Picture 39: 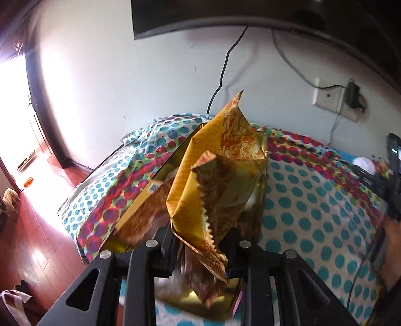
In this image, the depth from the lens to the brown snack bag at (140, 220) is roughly 152 millimetres.
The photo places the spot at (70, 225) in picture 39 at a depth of 356 millimetres.
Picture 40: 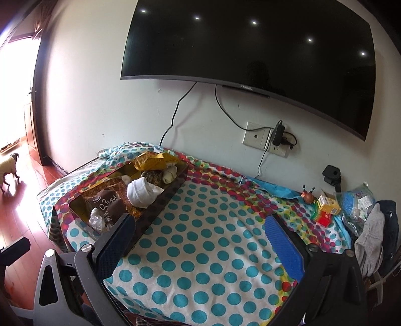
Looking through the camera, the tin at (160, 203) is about 333 millimetres away.
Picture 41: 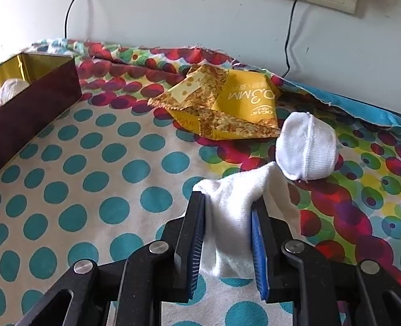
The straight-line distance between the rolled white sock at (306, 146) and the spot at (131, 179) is 138 millimetres.
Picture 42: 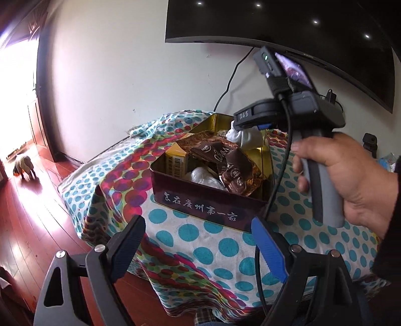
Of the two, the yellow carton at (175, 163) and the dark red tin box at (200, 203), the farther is the yellow carton.
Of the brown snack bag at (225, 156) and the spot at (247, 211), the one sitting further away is the brown snack bag at (225, 156).
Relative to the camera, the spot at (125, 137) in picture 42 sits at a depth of 799 millimetres.
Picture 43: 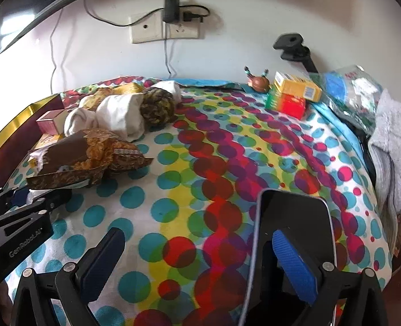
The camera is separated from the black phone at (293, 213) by 125 millimetres.
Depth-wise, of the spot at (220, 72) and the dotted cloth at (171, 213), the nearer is the dotted cloth at (171, 213).
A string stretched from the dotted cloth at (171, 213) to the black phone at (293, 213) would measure 102 millimetres.
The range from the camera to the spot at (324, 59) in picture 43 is 328 millimetres.
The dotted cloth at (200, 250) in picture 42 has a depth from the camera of 157 millimetres.
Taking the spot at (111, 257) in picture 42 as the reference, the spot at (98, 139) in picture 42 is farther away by 841 millimetres.
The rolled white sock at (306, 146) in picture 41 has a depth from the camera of 170 millimetres.
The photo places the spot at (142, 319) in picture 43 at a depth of 75 millimetres.
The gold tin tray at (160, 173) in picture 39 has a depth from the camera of 224 millimetres.
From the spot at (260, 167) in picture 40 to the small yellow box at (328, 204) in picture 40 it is 298 millimetres.
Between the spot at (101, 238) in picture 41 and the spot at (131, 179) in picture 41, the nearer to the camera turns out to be the spot at (101, 238) in picture 41.
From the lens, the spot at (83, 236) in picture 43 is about 118 millimetres away.
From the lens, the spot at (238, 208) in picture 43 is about 144 millimetres away.
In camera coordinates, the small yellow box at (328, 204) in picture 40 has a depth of 368 millimetres.
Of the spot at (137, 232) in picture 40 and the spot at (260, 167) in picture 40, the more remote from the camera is the spot at (260, 167) in picture 40.
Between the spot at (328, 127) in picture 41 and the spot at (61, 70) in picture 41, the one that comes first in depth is the spot at (328, 127) in picture 41.
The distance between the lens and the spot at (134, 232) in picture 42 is 88 millimetres.
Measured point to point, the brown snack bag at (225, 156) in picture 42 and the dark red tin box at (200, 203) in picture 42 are 74 millimetres apart.
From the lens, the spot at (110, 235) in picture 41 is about 161 millimetres away.
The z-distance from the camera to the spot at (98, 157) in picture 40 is 782 millimetres.
